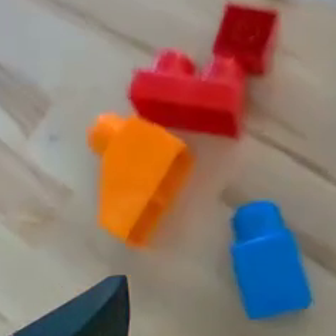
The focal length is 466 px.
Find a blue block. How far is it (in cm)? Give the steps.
Position in the image: (268, 261)
Endpoints: (250, 203), (281, 314)
Size in pixels = sqrt((281 - 250)**2 + (314 - 203)**2) = 115 px
Real size ~ 5.8 cm
Distance from the camera = focal length * real size / size in pixels = 466 * 5.8 / 115 = 23.5 cm
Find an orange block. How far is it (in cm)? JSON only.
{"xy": [139, 178], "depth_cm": 25.0}
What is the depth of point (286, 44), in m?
0.283
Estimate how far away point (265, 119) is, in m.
0.277
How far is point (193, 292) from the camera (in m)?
0.265
